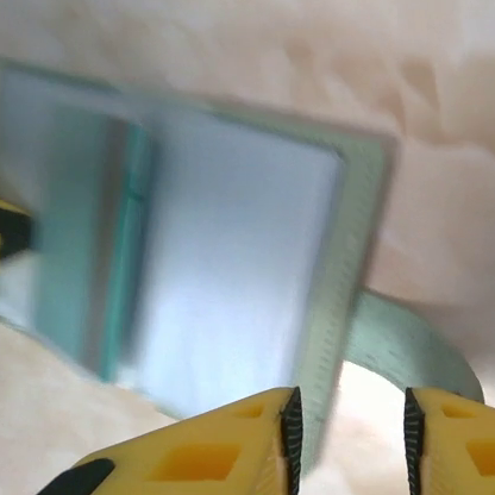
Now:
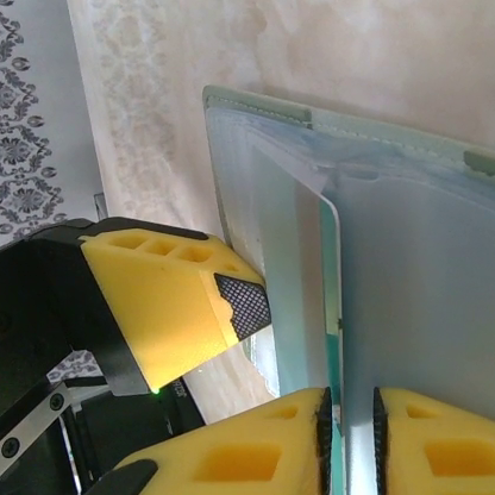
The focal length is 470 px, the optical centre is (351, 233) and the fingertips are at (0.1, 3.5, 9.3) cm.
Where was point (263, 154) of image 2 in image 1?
[68, 105]
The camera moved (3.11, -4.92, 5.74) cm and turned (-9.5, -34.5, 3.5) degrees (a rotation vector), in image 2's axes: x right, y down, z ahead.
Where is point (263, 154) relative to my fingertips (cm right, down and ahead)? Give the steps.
Match in image 1: (68, 105)
Lens distortion: small
Without the rotation = (68, 105) rotated by (9.5, 34.5, -3.5) degrees = (365, 49)
Disparity in y = 49 - 154 = -105 px
Pixels from centre = 49 - 233 = -184 px
Depth = (focal length * move down - pixels from centre * move ahead) / disparity = (470 * (-4.92) - (-184) * 5.74) / (-105) = (-2312.4 - (-1056.16)) / (-105) = -1256.24 / (-105) = 12.0 cm
Right of the camera = (x - centre x) * depth / focal length = (263 - 351) * 12.0 / 470 = -2.2 cm
Down from the camera = (y - centre y) * depth / focal length = (154 - 233) * 12.0 / 470 = -2.0 cm
Offset = (right, down, depth) - fingertips = (-2.2, -2.0, 12.0) - (0.1, 3.5, 9.3) = (-2.3, -5.5, 2.7) cm
Is that point where the fingertips would close? no
